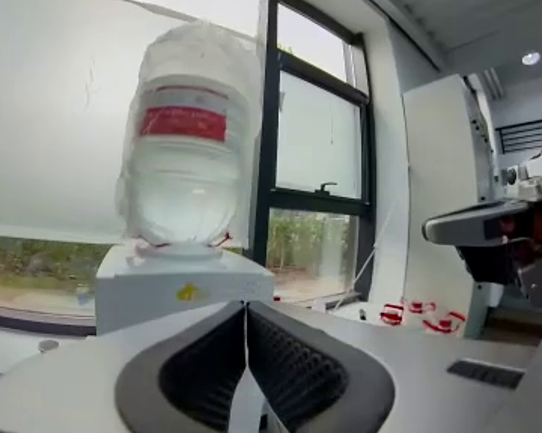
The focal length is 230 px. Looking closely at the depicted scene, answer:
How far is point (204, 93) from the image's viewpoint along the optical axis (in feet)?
1.165

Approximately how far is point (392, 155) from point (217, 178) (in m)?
1.467

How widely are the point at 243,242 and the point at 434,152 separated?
49.40 inches

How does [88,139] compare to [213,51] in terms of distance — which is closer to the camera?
[213,51]

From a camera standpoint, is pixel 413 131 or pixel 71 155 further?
pixel 413 131

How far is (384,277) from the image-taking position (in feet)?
4.926

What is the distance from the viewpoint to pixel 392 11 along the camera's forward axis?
1.379 m

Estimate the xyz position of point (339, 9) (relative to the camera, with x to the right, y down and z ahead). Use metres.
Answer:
(0.592, -1.594, 1.355)

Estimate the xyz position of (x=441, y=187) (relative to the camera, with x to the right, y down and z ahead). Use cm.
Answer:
(101.8, -15.2, 120.6)

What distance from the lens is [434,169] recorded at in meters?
1.241

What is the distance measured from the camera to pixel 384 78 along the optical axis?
1468 mm

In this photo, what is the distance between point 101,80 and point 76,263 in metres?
0.803

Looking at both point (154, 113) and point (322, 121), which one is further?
point (322, 121)

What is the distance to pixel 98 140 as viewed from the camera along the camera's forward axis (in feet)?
2.414

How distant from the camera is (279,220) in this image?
1255 millimetres

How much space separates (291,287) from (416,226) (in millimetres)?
863

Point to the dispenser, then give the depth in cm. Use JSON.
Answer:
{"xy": [182, 281], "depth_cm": 31.6}

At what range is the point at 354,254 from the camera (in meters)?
1.659
